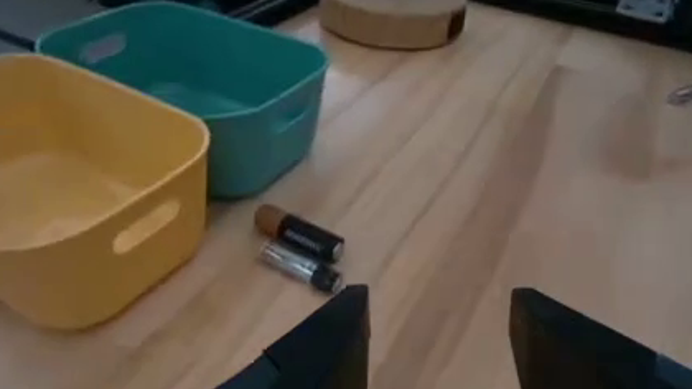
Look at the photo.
Going by the picture, should the yellow plastic tray seen at [32, 168] be shifted left or right to make it less off-centre?
right
Pushing it toward the image centre, which direction does the yellow plastic tray seen at [32, 168] go: left or right?
right
